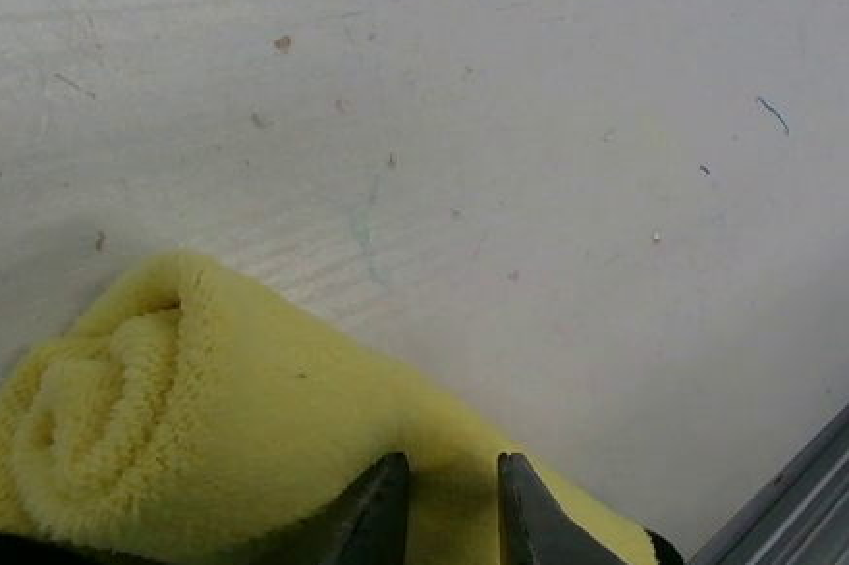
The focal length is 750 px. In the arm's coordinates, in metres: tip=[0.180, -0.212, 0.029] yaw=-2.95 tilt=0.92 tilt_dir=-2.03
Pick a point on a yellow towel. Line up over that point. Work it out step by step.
Yellow towel: at (230, 450)
Going straight down, the gripper lands at: (441, 457)
Error right in the image: about -0.046 m
Error up in the image: about 0.013 m
Image right, in the arm's axes = (cos(yaw), sin(yaw)) = (cos(-2.95), sin(-2.95)) = (-0.982, -0.190)
Image up, in the arm's axes = (-sin(yaw), cos(yaw)) = (0.190, -0.982)
Move = error right * image right + error up * image up = -0.046 * (-0.982, -0.190) + 0.013 * (0.190, -0.982) = (0.048, -0.004) m
Target = tip + move = (0.180, -0.212) + (0.048, -0.004) = (0.228, -0.216) m
Length of the move = sqrt(0.048^2 + (-0.004)^2) = 0.048 m
Already lined up (within 0.02 m)? 0.048 >= 0.02, so no
